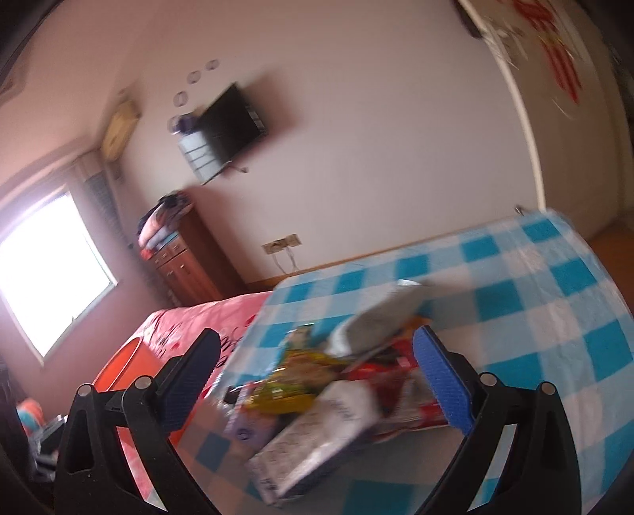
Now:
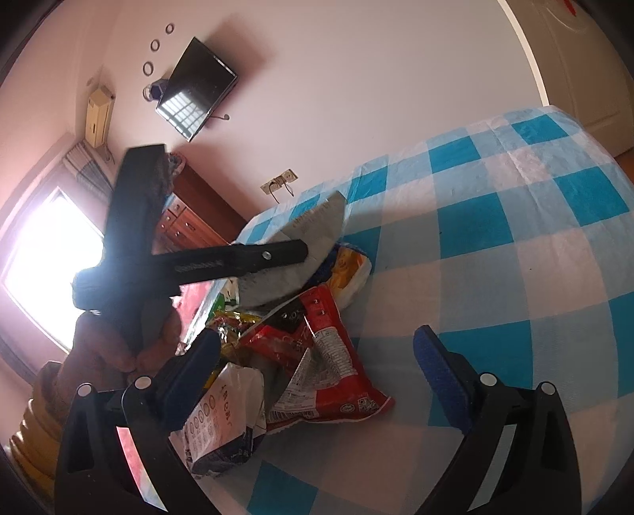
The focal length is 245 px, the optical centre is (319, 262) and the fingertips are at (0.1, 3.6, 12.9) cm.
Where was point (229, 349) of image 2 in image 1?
[325, 379]
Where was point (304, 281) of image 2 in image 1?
[386, 335]
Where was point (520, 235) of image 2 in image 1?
[528, 305]
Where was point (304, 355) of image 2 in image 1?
[406, 384]
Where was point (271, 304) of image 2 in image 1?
[364, 350]
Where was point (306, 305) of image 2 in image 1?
[400, 352]
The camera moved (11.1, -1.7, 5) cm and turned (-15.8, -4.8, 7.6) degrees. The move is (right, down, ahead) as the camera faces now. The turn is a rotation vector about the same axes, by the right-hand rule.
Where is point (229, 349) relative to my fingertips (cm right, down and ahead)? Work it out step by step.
In image 1: (325, 379)
Lens distortion: too large to triangulate
Estimated depth ≈ 17.5 cm
Right of the camera ≈ -7.1 cm
Down from the camera ≈ 6.9 cm
From the fingertips = (right, down, depth) − fingertips = (-7.1, 6.9, 17.5) − (0.1, 3.6, 12.9) = (-7.2, 3.3, 4.6) cm
Between the fingers? no
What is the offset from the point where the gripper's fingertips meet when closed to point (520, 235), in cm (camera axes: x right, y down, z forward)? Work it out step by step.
In image 1: (528, 305)
Lens distortion: too large to triangulate
Estimated depth ≈ 12.8 cm
Right of the camera ≈ 14.1 cm
Down from the camera ≈ -1.9 cm
From the fingertips = (right, down, depth) − fingertips = (14.1, -1.9, 12.8) − (0.1, 3.6, 12.9) = (14.0, -5.5, -0.1) cm
Between the fingers? no
